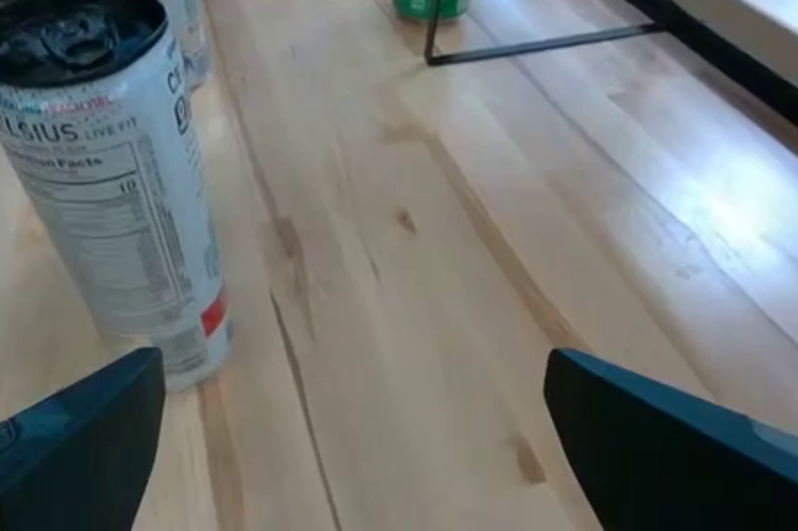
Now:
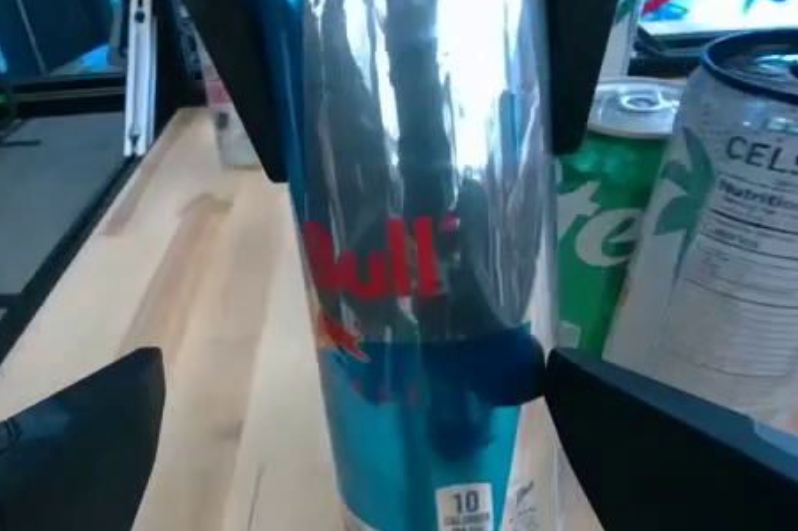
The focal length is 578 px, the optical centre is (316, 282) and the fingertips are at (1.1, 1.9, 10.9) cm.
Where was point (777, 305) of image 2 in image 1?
[102, 236]
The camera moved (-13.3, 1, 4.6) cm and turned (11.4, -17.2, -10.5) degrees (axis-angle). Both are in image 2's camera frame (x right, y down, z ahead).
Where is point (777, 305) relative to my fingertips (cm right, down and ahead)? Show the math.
In image 1: (102, 236)
Lens distortion: small
Corrected for the turn = (102, 236) rotated by (-11.4, 17.2, 10.5) degrees = (285, 330)
Parallax in x = 285 − 777 = -492 px
Pixels from centre = 285 − 316 = -31 px
Depth = (focal length × move right − pixels from centre × move ahead) ÷ parallax = (578 × (-13.3) − (-31) × 4.6) ÷ (-492) = (-7687.4 − (-142.6)) ÷ (-492) = -7544.8 ÷ (-492) = 15.3 cm
Right of the camera ≈ 12.4 cm
Down from the camera ≈ 0.6 cm
Offset = (right, down, depth) − fingertips = (12.4, 0.6, 15.3) − (1.1, 1.9, 10.9) = (11.3, -1.3, 4.4) cm
Is that point where the fingertips would close? no
